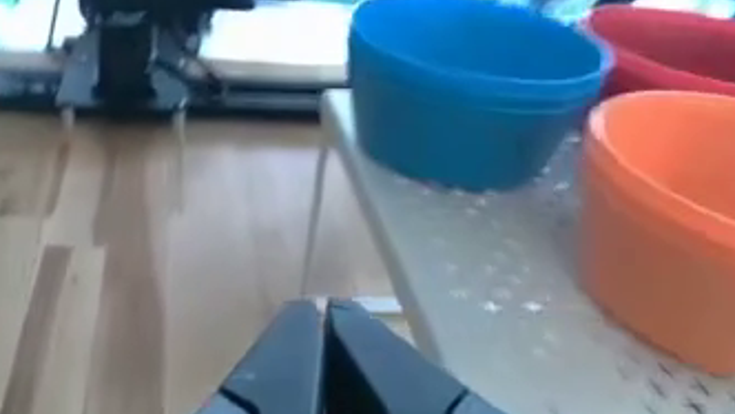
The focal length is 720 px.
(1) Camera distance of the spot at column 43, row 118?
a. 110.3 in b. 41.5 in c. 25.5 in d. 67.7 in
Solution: c.
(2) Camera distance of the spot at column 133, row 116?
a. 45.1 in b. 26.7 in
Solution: b.
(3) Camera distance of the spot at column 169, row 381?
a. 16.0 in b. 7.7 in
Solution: a.
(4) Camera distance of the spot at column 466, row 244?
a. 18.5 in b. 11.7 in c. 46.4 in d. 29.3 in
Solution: b.
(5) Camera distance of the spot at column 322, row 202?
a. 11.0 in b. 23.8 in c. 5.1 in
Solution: b.
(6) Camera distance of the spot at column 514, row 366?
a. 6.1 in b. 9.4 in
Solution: b.
